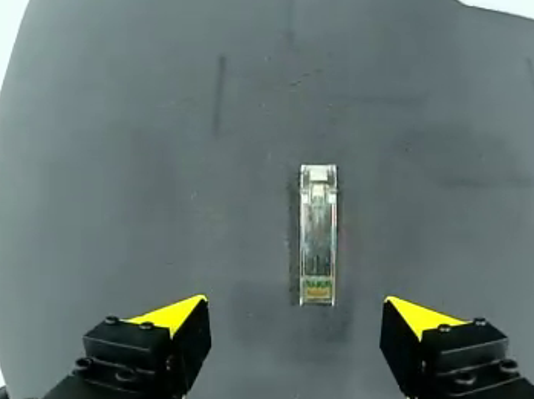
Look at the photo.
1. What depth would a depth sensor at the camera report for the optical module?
roughly 13.0 centimetres
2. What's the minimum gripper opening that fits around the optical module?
roughly 1.6 centimetres
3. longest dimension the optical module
roughly 5.8 centimetres
